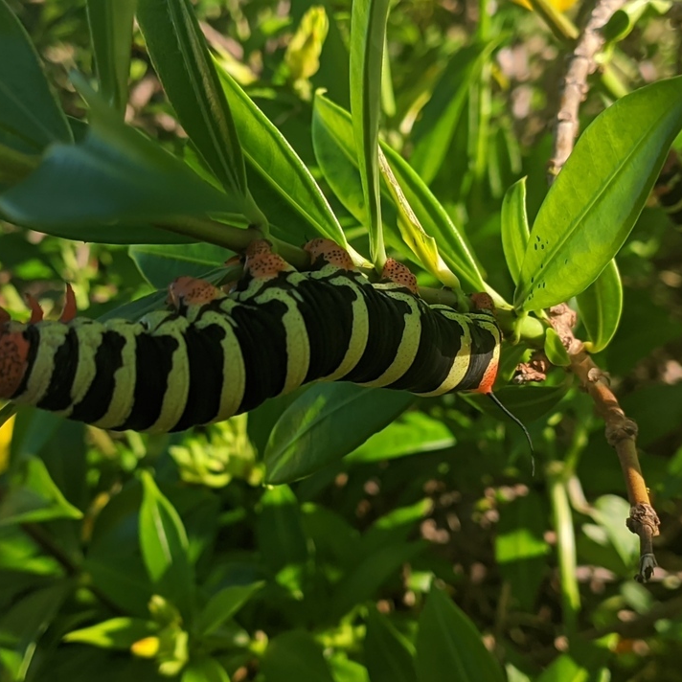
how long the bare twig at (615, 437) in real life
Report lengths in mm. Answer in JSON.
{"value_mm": 55}
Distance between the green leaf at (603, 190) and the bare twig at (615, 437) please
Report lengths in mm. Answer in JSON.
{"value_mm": 48}
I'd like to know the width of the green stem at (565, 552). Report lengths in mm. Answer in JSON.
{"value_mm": 6}
